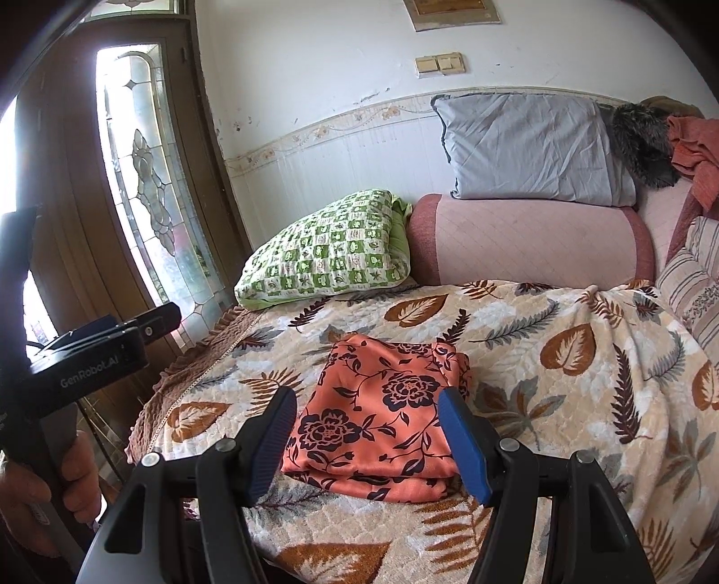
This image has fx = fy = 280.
Input: Distance of the spot at pixel (512, 396) from camera < 70 cm? Reply YES or NO.
Output: YES
Input: What is the distance between the camera and the spot at pixel (549, 470) in cm? Digits only.
Output: 6.4
Input: How far does the camera sit from the spot at pixel (170, 217) in cm? Digits only.
Output: 88.0
Input: Please tell me the depth of the spot at pixel (162, 324) as seen from the camera. (Unit: cm) Digits only.
Output: 13.6
